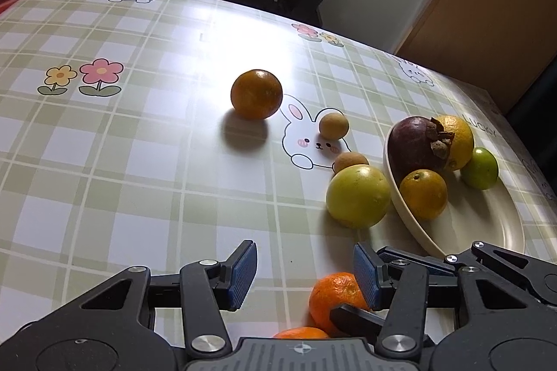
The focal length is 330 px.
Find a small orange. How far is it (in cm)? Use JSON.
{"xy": [255, 91], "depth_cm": 24.7}
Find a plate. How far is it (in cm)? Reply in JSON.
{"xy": [486, 216], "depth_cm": 31.8}
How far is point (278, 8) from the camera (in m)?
0.983
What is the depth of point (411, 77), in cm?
49.1
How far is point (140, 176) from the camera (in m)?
0.196
